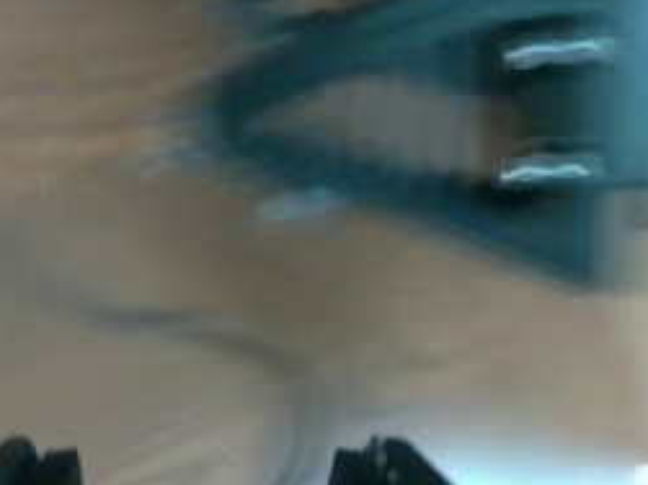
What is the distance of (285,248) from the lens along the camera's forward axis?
22.38 inches

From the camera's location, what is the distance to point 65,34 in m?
0.46

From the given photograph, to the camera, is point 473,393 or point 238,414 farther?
point 473,393

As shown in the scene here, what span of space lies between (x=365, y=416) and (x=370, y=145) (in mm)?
465

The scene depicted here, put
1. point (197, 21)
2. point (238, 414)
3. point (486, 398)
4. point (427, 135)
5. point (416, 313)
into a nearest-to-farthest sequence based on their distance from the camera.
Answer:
point (427, 135) → point (238, 414) → point (197, 21) → point (416, 313) → point (486, 398)

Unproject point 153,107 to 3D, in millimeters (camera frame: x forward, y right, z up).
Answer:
(504, -105, 83)

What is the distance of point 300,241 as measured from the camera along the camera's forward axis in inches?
22.89

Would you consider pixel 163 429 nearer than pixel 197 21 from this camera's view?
Yes

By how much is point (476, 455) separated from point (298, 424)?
200 millimetres

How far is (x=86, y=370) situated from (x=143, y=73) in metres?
0.18

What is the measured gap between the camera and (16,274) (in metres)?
0.41

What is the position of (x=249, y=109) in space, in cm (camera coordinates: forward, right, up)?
(15.2, -1.4, 2.4)

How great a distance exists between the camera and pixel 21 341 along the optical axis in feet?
1.34

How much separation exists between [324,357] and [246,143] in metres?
0.43

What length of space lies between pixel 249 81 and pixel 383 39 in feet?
0.08

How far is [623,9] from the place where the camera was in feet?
0.45

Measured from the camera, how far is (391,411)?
61.8 centimetres

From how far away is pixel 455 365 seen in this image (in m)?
0.69

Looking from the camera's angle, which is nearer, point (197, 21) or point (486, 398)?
point (197, 21)

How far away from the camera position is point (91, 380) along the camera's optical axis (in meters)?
0.44

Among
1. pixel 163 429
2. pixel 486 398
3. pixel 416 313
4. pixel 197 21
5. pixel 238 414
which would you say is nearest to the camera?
pixel 163 429

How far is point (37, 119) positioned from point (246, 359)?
194mm

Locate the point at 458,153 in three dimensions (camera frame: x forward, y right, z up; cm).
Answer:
(15.1, 2.3, 1.6)
